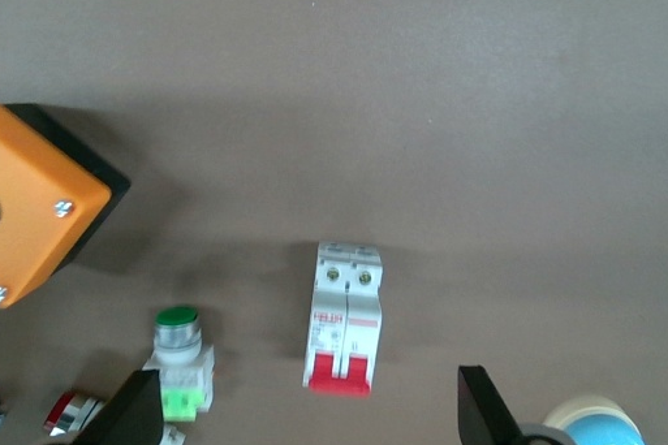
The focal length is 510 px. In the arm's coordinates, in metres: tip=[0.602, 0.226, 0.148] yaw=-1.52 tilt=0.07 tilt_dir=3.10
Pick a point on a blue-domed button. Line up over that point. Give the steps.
Blue-domed button: at (594, 432)
Spot straight below the gripper: (322, 264)
Offset right in the picture ≈ 0.171 m
Offset up in the picture ≈ -0.122 m
Picture right, in the arm's axes = (cos(yaw), sin(yaw)) = (cos(-1.52), sin(-1.52)) = (0.051, -0.999)
Picture up, in the arm's axes = (-sin(yaw), cos(yaw)) = (0.999, 0.051)
Move = offset right · picture right + offset up · picture up = 0.171 · (0.051, -0.999) + (-0.122) · (0.999, 0.051) = (-0.113, -0.177) m
New position = tip + move = (0.602, 0.226) + (-0.113, -0.177) = (0.489, 0.049) m
Length of the move = √((-0.113)² + (-0.177)²) = 0.210 m
Lined up before moving (within 0.02 m)? 0.210 ≥ 0.02, so no
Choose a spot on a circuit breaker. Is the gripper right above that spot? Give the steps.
Circuit breaker: at (344, 318)
Spot straight below the gripper: (322, 264)
Offset right in the picture ≈ 0.012 m
Offset up in the picture ≈ -0.021 m
Picture right, in the arm's axes = (cos(yaw), sin(yaw)) = (cos(-1.52), sin(-1.52)) = (0.051, -0.999)
Picture up, in the arm's axes = (-sin(yaw), cos(yaw)) = (0.999, 0.051)
Move = offset right · picture right + offset up · picture up = 0.012 · (0.051, -0.999) + (-0.021) · (0.999, 0.051) = (-0.020, -0.013) m
New position = tip + move = (0.602, 0.226) + (-0.020, -0.013) = (0.582, 0.213) m
Length of the move = √((-0.020)² + (-0.013)²) = 0.024 m
Lined up (within 0.02 m)? 0.024 ≥ 0.02, so no
